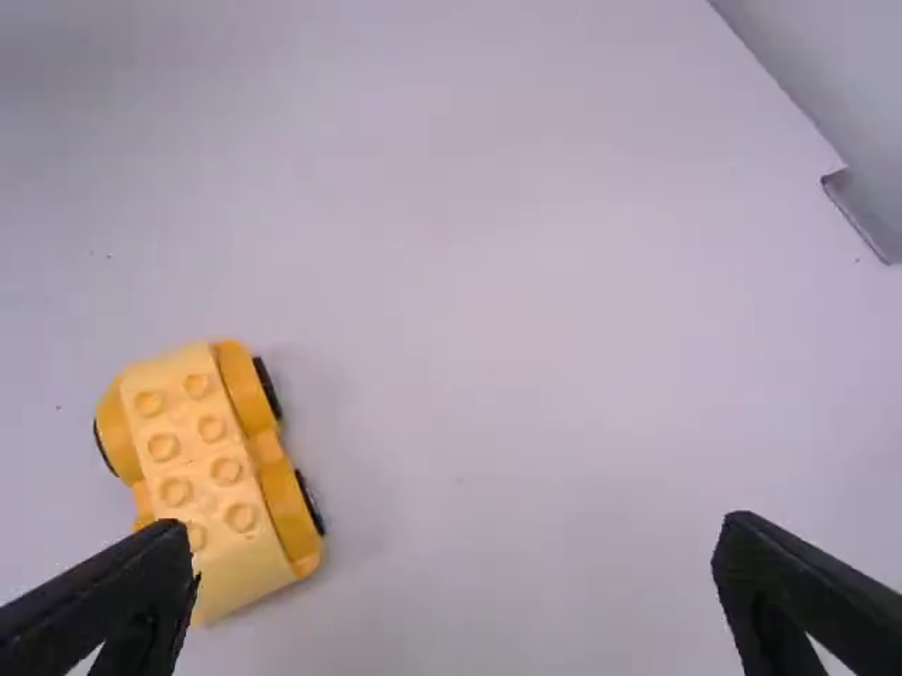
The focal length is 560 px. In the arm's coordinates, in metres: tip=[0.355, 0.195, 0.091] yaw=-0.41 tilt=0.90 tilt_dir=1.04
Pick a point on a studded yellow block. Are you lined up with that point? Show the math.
Studded yellow block: pixel (186, 421)
Where the gripper would land if lowered straight down: (406, 576)
Error right in the picture ≈ -0.078 m
Error up in the picture ≈ 0.046 m
Picture right, in the arm's axes = (cos(yaw), sin(yaw)) = (cos(-0.41), sin(-0.41)) = (0.917, -0.399)
Picture up, in the arm's axes = (-sin(yaw), cos(yaw)) = (0.399, 0.917)
Move = error right × picture right + error up × picture up = -0.078 × (0.917, -0.399) + 0.046 × (0.399, 0.917) = (-0.053, 0.073) m
Target = tip + move = (0.355, 0.195) + (-0.053, 0.073) = (0.302, 0.268) m
Length of the move = √((-0.053)² + 0.073²) = 0.090 m
Lined up (within 0.02 m)? 0.090 ≥ 0.02, so no
